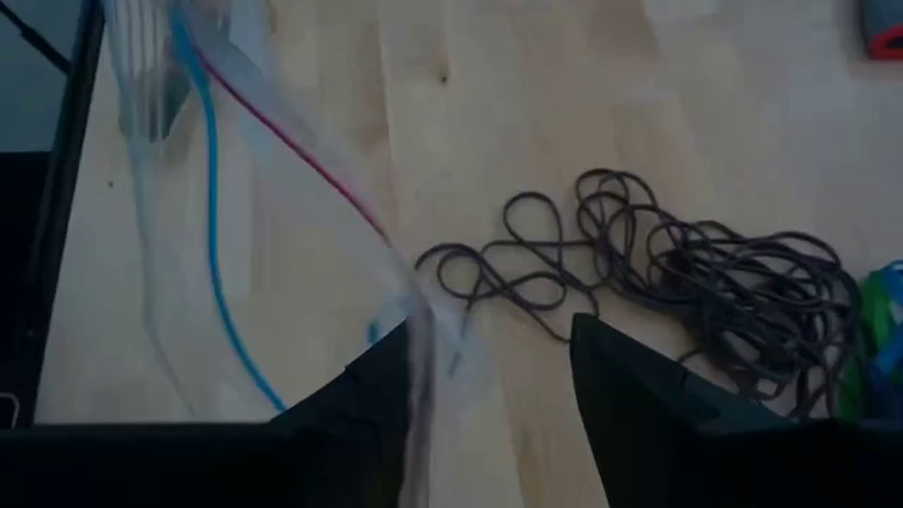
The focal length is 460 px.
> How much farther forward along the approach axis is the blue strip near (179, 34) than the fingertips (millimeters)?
262 millimeters.
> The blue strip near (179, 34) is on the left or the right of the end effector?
Left.
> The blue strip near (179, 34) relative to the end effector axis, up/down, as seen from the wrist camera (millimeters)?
91 millimeters up.
